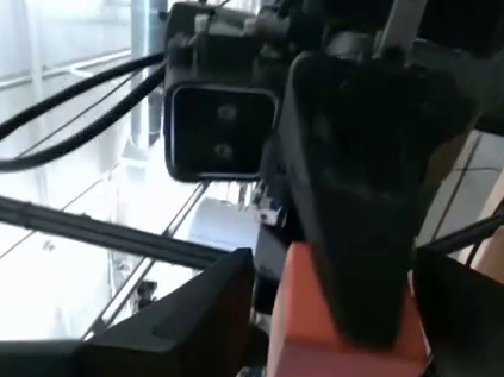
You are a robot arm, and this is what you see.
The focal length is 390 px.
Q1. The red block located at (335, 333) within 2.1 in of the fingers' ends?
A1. Yep.

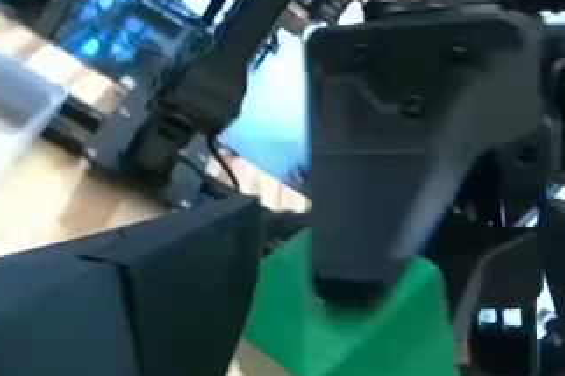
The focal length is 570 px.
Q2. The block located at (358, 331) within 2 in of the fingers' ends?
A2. Yep.

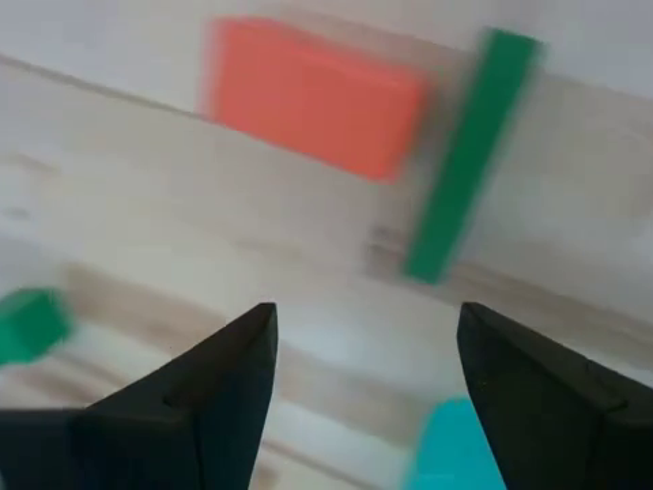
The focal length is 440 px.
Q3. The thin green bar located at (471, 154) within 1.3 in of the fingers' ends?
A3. Nope.

